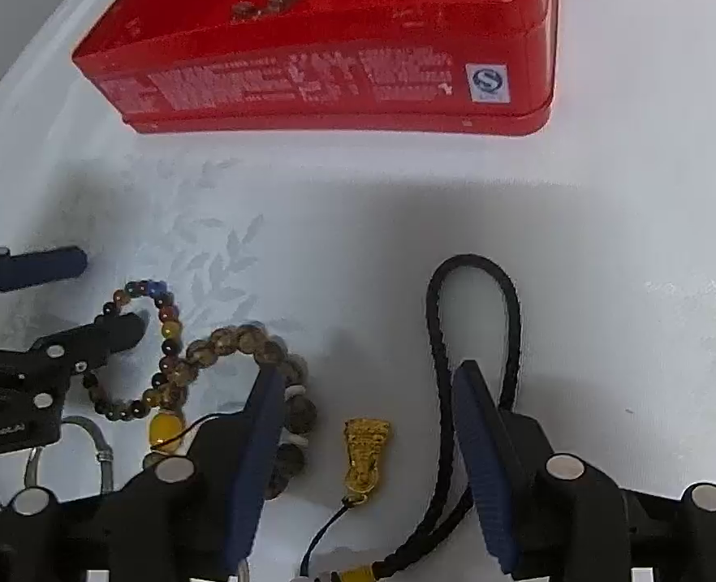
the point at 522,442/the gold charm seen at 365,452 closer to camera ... the point at 522,442
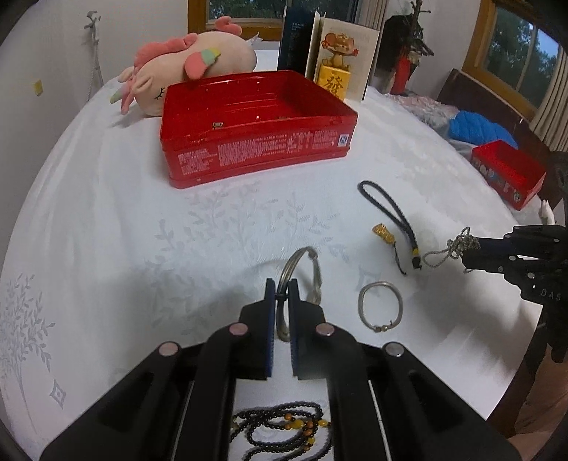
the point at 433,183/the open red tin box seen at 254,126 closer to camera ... the open red tin box seen at 254,126
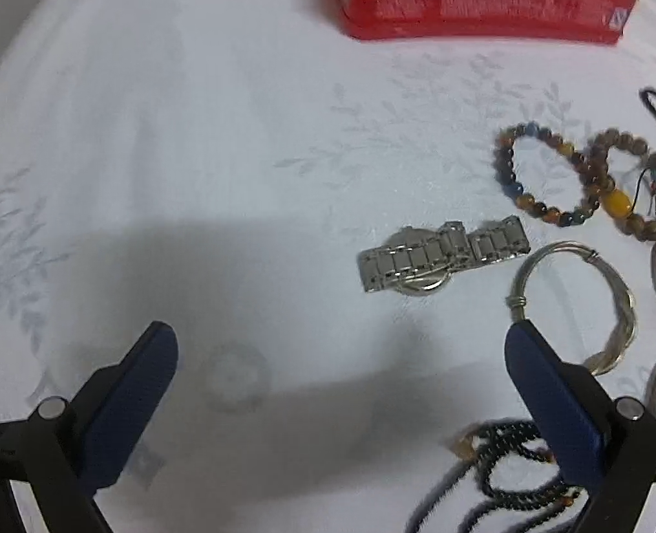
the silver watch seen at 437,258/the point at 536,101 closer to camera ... the silver watch seen at 437,258
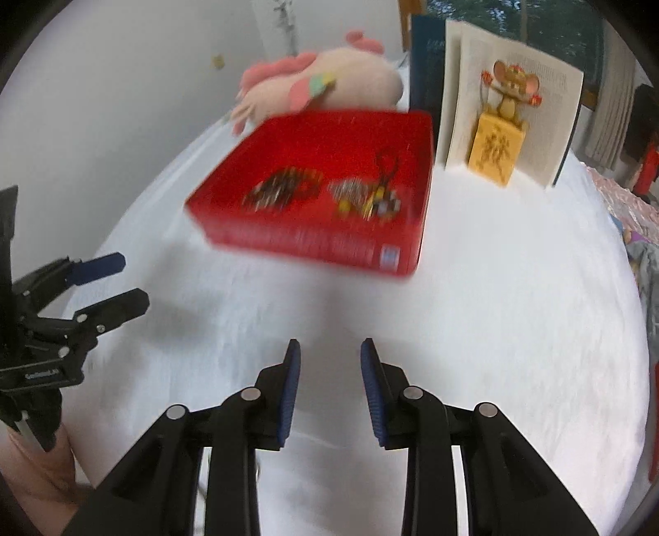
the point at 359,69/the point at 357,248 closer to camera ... the point at 357,248
